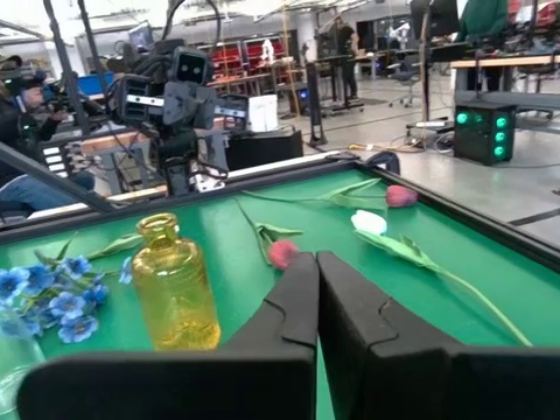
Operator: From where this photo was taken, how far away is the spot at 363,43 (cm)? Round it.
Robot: 508
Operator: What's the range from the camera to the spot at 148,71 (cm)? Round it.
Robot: 54
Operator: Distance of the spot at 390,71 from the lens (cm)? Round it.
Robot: 530
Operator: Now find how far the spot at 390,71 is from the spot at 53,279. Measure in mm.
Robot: 5586
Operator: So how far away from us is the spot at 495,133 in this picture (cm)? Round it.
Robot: 317
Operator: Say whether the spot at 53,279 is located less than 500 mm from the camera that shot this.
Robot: Yes
